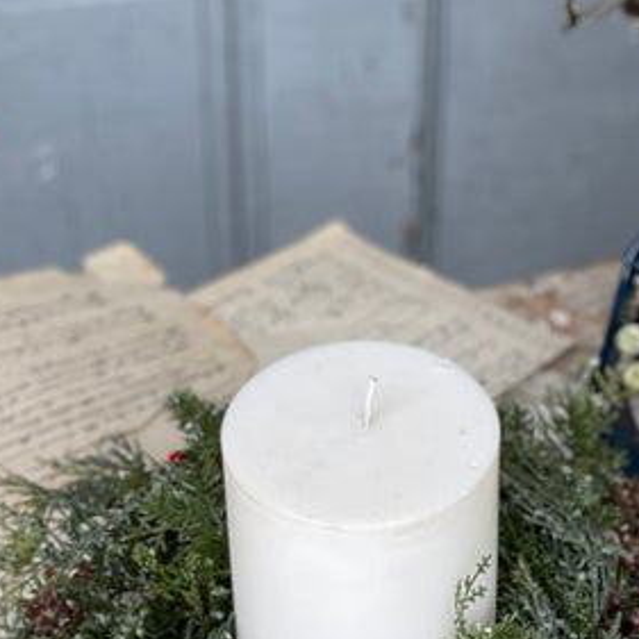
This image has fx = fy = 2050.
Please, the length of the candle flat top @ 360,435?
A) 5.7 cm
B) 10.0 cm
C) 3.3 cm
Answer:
B)
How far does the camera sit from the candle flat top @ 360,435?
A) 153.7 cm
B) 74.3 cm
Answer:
B)
